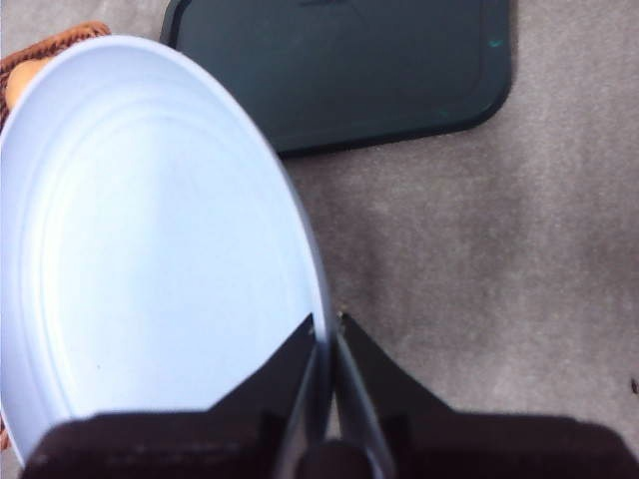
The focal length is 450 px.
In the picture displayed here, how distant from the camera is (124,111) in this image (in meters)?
0.172

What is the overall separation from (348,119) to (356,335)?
17.3cm

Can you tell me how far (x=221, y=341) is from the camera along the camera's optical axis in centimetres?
16.6

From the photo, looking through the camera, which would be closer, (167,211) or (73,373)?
(167,211)

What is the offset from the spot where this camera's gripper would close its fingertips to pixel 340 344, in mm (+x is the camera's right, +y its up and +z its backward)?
(2, 4, 13)

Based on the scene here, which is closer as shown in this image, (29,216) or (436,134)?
(29,216)

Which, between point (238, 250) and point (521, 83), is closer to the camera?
point (238, 250)

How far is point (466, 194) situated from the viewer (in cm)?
22.1

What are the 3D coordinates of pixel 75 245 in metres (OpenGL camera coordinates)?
(-0.114, -0.003, -0.204)

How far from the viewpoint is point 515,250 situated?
0.669 ft

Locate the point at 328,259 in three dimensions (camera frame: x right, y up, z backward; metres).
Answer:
(0.001, -0.012, -0.252)

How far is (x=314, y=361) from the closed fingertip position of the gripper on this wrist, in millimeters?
19

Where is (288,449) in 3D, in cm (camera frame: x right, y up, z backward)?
(-0.7, -3.7, -7.9)

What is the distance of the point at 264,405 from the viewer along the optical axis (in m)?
0.081

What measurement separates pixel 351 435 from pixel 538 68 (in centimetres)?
19.5

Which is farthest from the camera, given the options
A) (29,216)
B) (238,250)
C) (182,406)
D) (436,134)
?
(436,134)

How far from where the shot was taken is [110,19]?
0.431 m

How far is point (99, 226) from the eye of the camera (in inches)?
7.72

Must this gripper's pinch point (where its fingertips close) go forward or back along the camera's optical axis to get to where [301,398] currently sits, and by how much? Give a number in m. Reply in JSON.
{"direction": "back", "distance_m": 0.035}

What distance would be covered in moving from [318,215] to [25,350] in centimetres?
15.9

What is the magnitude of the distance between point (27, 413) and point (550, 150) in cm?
26.5

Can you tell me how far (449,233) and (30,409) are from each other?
211 mm

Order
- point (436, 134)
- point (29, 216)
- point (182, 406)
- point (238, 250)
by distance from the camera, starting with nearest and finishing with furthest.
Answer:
point (238, 250) < point (182, 406) < point (29, 216) < point (436, 134)

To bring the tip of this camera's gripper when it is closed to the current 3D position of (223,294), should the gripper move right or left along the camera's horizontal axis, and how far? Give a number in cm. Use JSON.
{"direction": "left", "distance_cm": 3.9}

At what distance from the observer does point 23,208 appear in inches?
8.01

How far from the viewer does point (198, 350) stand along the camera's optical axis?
17.3 centimetres

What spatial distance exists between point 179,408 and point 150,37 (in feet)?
1.078
